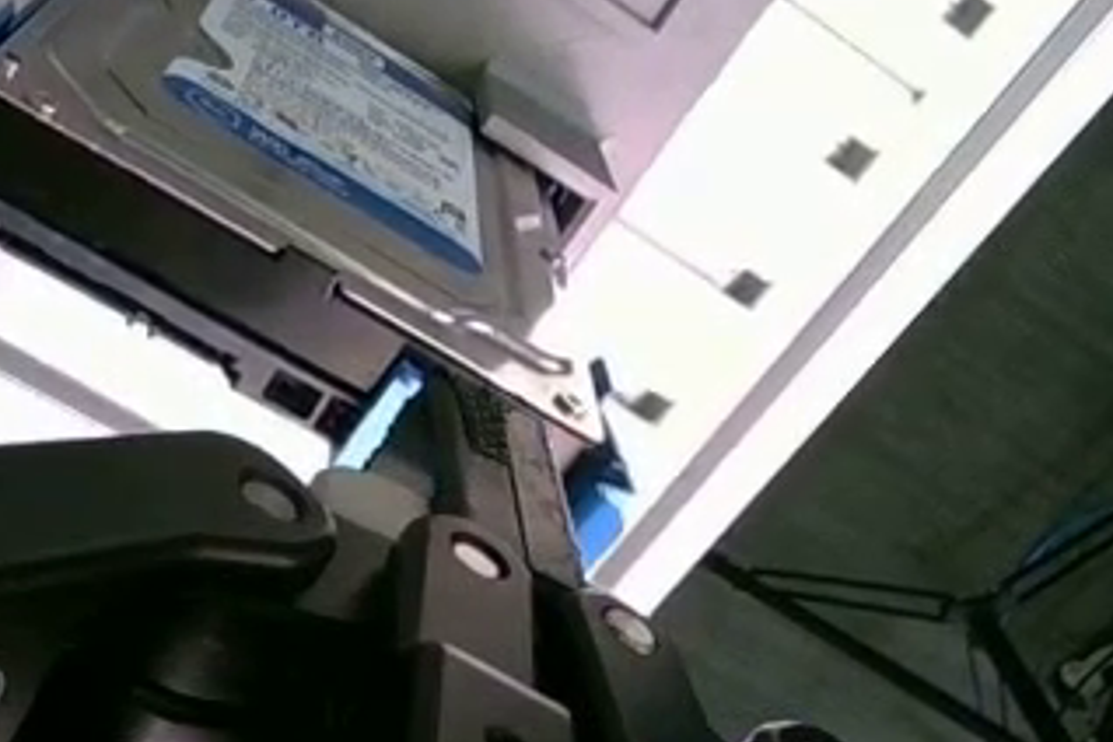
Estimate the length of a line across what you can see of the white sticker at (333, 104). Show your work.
Real size ≈ 5.8 cm
Opposite edges: (203, 26), (478, 192)
Apparent size = √((478 - 203)² + (192 - 26)²) = 321 px
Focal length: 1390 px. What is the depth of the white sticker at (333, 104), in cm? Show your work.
Depth = focal length · real size / apparent size = 1390 · 5.8 / 321 = 25.1 cm
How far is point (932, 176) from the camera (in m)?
0.336
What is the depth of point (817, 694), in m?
1.443
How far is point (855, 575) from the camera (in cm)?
135.0
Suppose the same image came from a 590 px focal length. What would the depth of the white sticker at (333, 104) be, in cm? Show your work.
Depth = focal length · real size / apparent size = 590 · 5.8 / 321 = 10.7 cm
